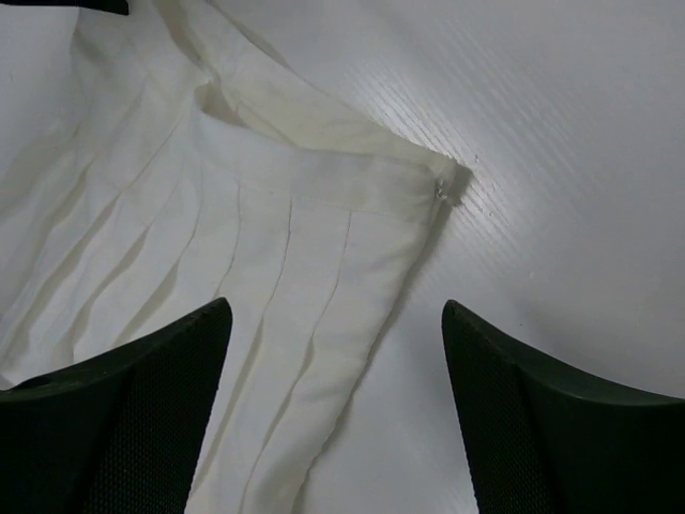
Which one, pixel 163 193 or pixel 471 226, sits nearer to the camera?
pixel 471 226

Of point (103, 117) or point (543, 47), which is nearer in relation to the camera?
point (543, 47)

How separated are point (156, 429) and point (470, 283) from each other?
16.4cm

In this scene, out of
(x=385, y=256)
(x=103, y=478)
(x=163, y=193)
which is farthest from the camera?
(x=163, y=193)

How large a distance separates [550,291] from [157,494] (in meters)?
0.18

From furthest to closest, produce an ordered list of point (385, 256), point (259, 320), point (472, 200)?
point (259, 320) > point (385, 256) > point (472, 200)

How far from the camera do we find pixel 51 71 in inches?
15.79

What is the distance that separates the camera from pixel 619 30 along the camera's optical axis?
185 millimetres

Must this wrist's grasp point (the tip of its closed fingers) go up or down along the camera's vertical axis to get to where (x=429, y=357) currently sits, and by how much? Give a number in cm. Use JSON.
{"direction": "down", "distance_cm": 3.7}

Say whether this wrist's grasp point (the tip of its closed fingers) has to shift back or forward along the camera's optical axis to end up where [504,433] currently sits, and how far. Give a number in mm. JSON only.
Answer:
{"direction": "back", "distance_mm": 62}

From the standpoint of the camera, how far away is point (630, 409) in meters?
0.05

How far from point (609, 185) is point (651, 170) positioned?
1.7cm

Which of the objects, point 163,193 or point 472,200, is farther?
point 163,193

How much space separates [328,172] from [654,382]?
195 mm

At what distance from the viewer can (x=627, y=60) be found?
184 mm

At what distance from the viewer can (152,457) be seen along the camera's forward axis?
0.09 metres

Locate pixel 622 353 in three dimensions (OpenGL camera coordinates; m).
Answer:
(0.121, -0.045, -0.186)

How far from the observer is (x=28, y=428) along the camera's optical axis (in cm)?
5.6

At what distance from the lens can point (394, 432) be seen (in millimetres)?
237

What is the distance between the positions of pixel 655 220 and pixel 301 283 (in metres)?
0.19

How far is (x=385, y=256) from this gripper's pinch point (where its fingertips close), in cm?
9.4

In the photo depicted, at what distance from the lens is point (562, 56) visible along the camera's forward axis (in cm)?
19.5

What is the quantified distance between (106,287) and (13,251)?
0.630ft

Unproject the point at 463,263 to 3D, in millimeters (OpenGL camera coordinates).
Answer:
(58, -5, -218)

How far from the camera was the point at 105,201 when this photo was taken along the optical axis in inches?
14.18

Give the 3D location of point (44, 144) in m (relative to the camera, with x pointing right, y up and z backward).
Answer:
(-0.303, 0.108, -0.409)

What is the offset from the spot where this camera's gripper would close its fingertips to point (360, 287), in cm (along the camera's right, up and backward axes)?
(1.1, 0.0, -9.7)
